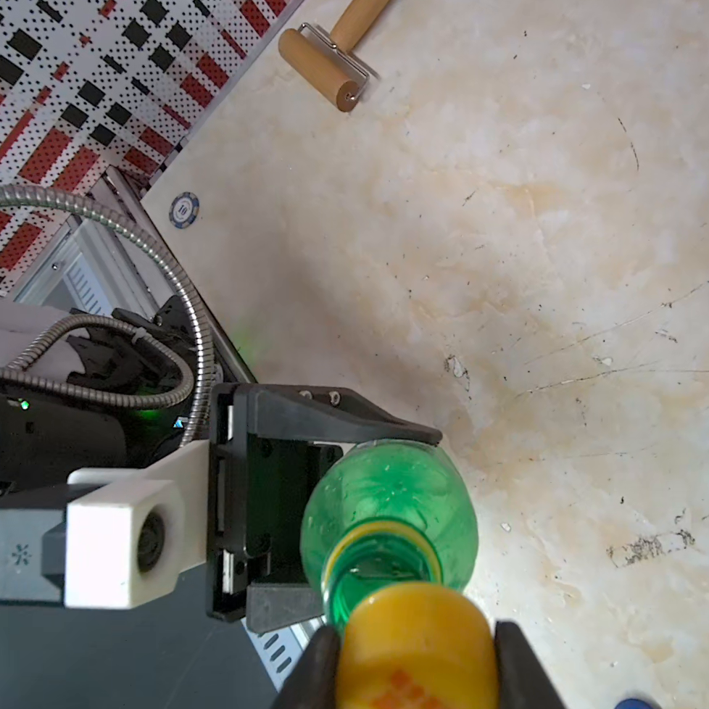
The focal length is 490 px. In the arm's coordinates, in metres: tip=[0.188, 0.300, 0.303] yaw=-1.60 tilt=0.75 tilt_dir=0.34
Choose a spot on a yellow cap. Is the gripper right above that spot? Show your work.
Yellow cap: pixel (420, 669)
Spot straight below the gripper: (421, 660)
Error right in the picture ≈ 0.004 m
Error up in the picture ≈ 0.003 m
Picture right, in the arm's axes = (cos(yaw), sin(yaw)) = (cos(-1.60), sin(-1.60)) = (-0.029, -1.000)
Picture up, in the arm's axes = (-sin(yaw), cos(yaw)) = (1.000, -0.029)
Move = error right · picture right + error up · picture up = 0.004 · (-0.029, -1.000) + 0.003 · (1.000, -0.029) = (0.003, -0.004) m
Goal = tip + move = (0.188, 0.300) + (0.003, -0.004) = (0.191, 0.296) m
Distance to move = √(0.003² + (-0.004)²) = 0.005 m
Lined up (within 0.02 m)? 0.005 < 0.02, so yes
